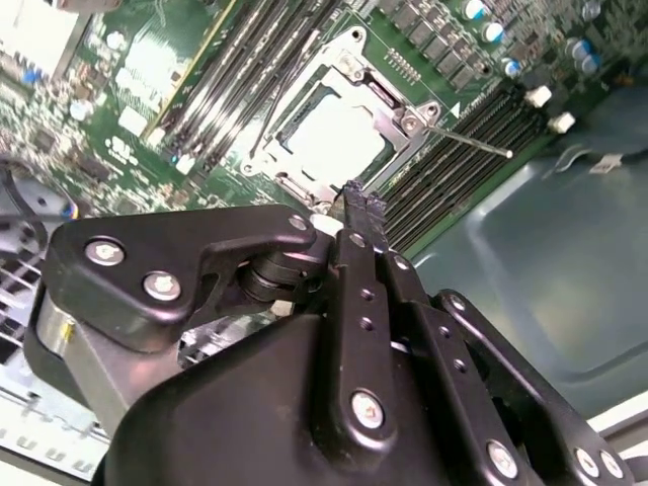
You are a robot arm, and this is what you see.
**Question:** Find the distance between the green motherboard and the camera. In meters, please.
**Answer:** 0.222m

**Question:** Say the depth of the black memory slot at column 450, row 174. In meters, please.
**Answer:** 0.235m

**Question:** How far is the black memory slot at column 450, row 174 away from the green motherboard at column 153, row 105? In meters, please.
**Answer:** 0.173m

